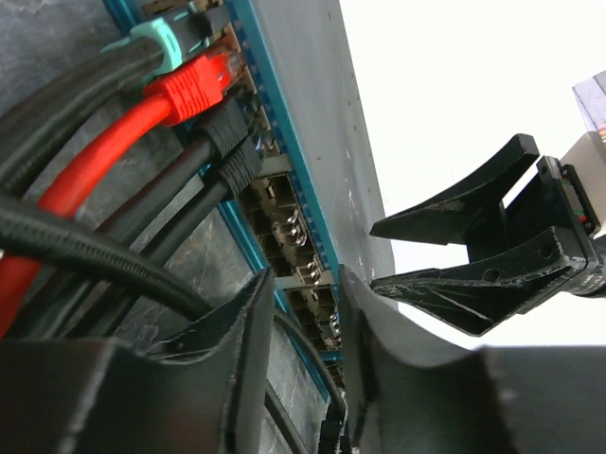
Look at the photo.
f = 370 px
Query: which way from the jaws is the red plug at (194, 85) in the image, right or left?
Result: left
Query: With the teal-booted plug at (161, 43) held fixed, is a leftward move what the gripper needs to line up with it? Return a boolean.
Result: true
